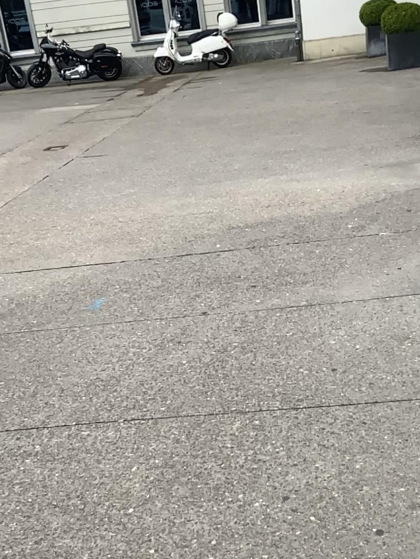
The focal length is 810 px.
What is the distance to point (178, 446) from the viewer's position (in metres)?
3.05

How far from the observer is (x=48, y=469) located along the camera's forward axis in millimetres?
3032

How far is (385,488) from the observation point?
259 centimetres

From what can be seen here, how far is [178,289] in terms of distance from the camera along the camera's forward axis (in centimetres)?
466

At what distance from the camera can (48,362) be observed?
398 centimetres

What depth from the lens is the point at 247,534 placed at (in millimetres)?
2486

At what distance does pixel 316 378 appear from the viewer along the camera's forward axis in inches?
134

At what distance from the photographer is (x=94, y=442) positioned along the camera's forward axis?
3168 millimetres

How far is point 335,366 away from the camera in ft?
11.4
